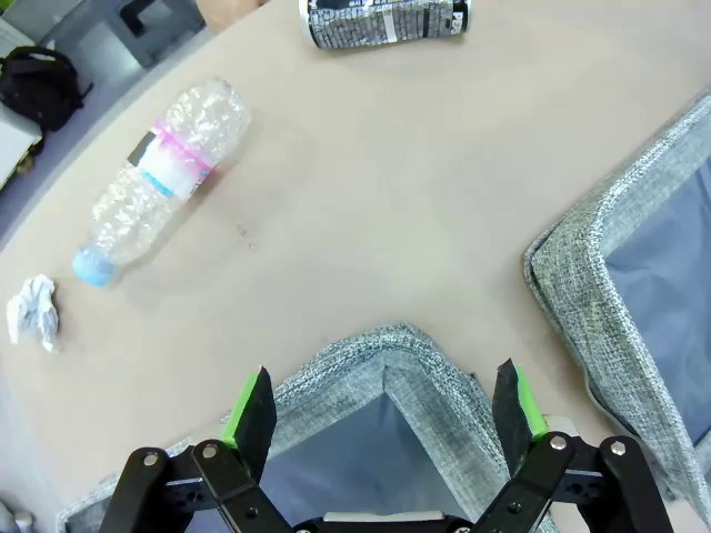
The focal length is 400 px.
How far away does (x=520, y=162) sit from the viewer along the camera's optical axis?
23.8 centimetres

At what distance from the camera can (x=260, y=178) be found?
265 mm

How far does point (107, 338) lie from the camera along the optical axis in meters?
0.275

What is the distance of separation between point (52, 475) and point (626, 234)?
523 mm

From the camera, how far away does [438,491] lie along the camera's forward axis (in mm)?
218

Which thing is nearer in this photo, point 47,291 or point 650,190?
point 650,190

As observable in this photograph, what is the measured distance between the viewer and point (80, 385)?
0.905ft

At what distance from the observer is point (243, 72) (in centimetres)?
27.9

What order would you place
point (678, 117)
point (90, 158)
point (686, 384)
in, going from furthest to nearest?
1. point (90, 158)
2. point (678, 117)
3. point (686, 384)

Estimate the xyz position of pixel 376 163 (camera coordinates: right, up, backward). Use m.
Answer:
(0.010, 0.069, -0.253)

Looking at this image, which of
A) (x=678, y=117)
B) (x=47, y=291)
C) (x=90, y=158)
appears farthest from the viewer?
(x=90, y=158)

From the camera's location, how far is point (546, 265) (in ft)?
0.634

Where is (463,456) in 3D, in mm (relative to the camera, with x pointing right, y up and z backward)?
(61, -108, -214)

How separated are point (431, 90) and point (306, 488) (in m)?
0.276

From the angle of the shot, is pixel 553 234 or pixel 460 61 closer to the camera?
pixel 553 234

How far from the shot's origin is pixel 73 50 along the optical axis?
4.972ft

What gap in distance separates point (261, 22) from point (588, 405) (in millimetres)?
372

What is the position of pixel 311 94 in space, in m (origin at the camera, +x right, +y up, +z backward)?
(-0.034, 0.126, -0.266)

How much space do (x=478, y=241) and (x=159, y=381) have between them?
241 millimetres

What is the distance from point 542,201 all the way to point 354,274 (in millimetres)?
127

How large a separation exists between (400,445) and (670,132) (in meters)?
0.224

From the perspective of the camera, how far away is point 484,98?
246 millimetres

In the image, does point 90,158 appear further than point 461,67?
Yes
